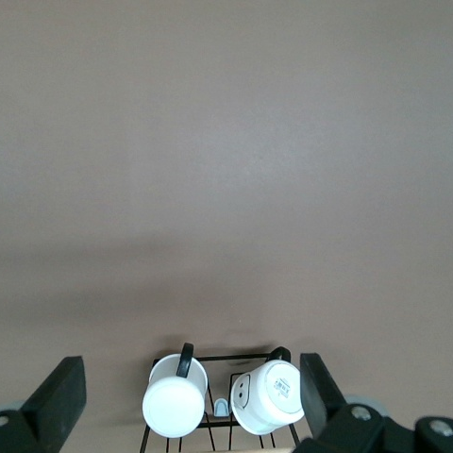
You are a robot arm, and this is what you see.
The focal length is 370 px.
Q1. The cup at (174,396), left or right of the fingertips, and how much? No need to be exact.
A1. 46 mm to the left

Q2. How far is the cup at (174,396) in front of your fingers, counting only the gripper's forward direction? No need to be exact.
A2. 315 mm

